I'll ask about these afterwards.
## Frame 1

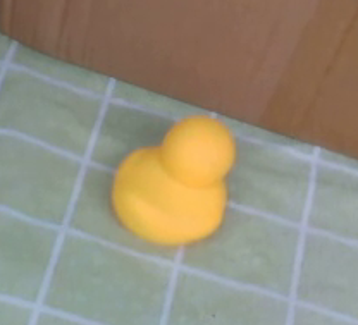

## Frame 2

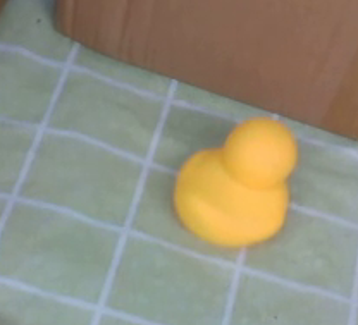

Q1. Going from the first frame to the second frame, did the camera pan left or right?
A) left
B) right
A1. A) left

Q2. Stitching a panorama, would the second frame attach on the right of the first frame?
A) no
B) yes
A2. A) no

